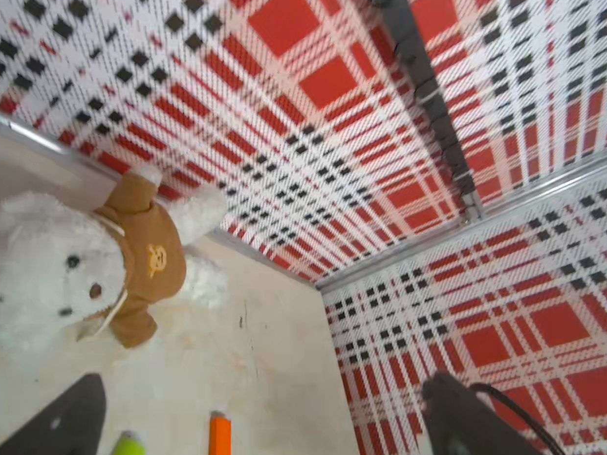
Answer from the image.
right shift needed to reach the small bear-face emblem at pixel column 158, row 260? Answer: no
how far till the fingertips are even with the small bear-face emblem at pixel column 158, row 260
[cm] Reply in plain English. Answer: Counting only the direction the gripper points, the small bear-face emblem at pixel column 158, row 260 is ahead of the jaw tips by 27.0 centimetres.
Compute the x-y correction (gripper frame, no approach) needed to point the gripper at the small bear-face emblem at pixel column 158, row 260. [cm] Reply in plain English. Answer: To line the gripper up with the small bear-face emblem at pixel column 158, row 260 in its own frame, it should move 12.9 centimetres left and 15.2 centimetres down.
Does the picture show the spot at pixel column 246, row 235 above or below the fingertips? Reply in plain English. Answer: The spot at pixel column 246, row 235 appears above the fingertips in the picture.
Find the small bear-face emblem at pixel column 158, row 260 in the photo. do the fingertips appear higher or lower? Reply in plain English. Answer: In the photo, the fingertips appear lower than the small bear-face emblem at pixel column 158, row 260.
